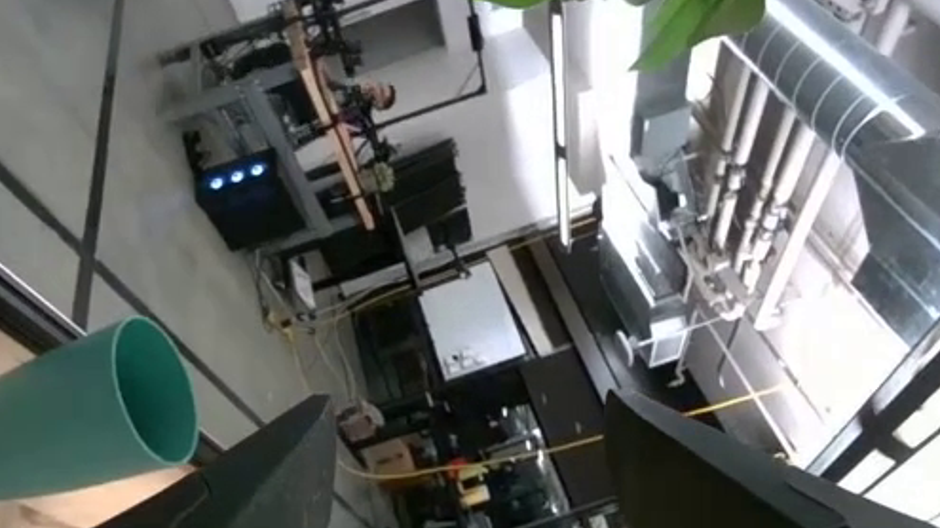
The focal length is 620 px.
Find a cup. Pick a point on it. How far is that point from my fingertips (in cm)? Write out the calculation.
Where the fingertips would meet: at (470, 419), depth ~ 11.0 cm
Cup: at (65, 420), depth ~ 27.7 cm
Ahead = object depth - fingertip depth = 27.7 - 11.0 = 16.7 cm
Right of the fingertips ~ -16.7 cm
Down from the fingertips ~ 3.0 cm
Total distance = sqrt(ahead**2 + right**2 + down**2) = sqrt(16.7**2 + (-16.7)**2 + 3.0**2) = 23.8 cm
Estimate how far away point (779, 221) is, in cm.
381.1
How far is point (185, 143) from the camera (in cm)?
352.4
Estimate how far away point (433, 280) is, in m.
4.94
